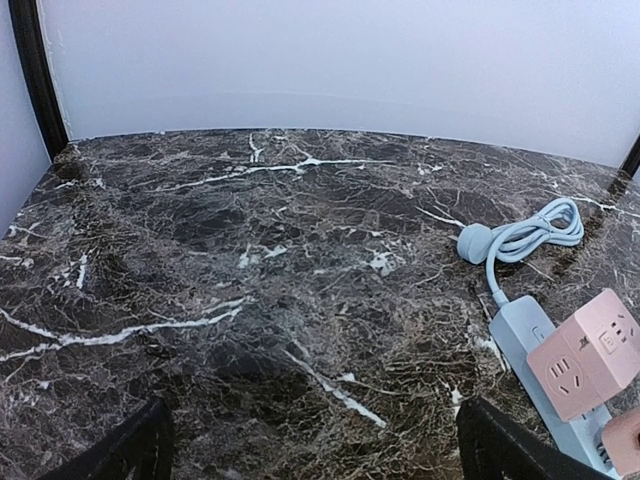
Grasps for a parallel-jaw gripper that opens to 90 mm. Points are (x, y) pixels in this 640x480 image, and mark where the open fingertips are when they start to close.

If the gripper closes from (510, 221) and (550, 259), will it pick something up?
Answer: Yes

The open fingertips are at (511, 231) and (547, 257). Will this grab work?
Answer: Yes

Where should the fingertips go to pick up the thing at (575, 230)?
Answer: [[505, 219], [553, 264]]

